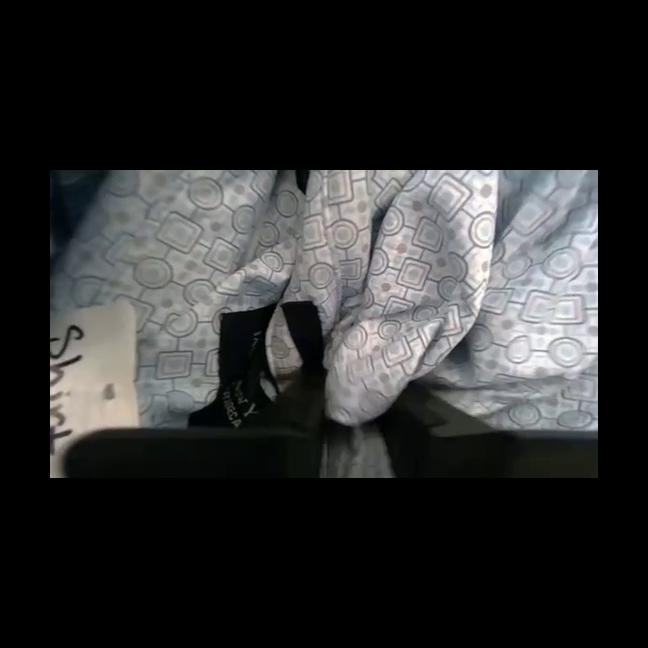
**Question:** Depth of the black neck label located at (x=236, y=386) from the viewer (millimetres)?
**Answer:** 105 millimeters, roughly.

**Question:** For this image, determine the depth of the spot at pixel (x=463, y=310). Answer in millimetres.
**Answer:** The depth is 82 millimeters.

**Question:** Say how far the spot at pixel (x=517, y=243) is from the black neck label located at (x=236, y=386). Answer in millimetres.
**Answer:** About 109 millimeters apart.

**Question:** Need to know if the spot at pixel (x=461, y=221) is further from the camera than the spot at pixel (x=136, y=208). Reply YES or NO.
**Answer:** NO.

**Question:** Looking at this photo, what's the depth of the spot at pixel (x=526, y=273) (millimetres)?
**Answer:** Its depth is about 90 millimeters.

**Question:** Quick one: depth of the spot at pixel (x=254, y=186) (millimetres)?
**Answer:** The camera is 102 millimeters from the spot at pixel (x=254, y=186).

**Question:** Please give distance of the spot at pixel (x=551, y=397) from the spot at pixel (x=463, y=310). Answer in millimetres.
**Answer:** About 51 millimeters.

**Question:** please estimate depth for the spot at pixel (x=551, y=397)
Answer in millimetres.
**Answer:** About 97 millimeters from the camera.

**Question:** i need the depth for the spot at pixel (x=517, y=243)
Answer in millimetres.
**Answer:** The spot at pixel (x=517, y=243) sits about 90 millimeters away.

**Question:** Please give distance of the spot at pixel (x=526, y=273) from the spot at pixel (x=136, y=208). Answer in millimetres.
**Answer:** approx 140 millimeters

